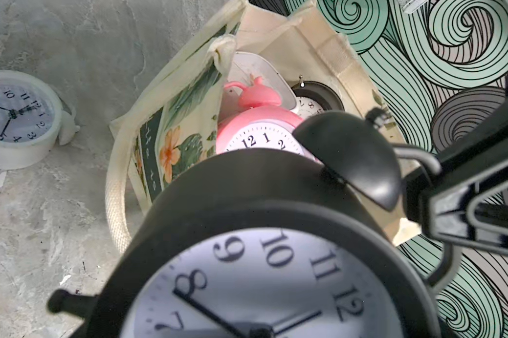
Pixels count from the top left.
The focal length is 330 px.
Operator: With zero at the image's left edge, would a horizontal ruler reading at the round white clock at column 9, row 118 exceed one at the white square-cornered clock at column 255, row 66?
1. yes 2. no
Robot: 2. no
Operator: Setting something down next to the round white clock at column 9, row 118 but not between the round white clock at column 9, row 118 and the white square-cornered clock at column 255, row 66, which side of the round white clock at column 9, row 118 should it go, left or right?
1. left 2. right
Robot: 1. left
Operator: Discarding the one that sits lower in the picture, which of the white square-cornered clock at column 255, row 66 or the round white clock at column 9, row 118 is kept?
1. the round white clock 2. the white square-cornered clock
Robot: 2. the white square-cornered clock
